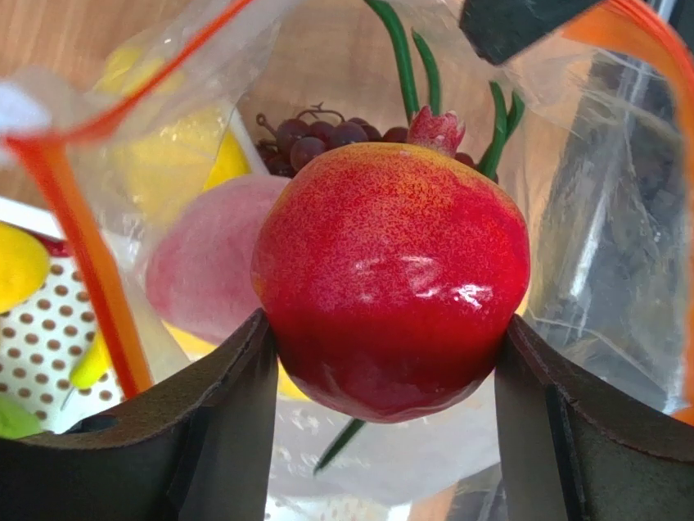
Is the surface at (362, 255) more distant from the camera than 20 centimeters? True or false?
False.
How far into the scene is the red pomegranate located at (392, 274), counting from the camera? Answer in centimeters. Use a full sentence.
The red pomegranate located at (392, 274) is at a depth of 11.3 centimeters.
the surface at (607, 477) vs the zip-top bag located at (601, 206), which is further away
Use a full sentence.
Depth comparison of the surface at (607, 477) and the zip-top bag located at (601, 206): the farther is the zip-top bag located at (601, 206).
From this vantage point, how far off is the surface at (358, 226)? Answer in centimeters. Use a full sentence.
The range from the camera to the surface at (358, 226) is 11.5 centimeters.
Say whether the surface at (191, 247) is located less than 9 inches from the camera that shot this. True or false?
True.
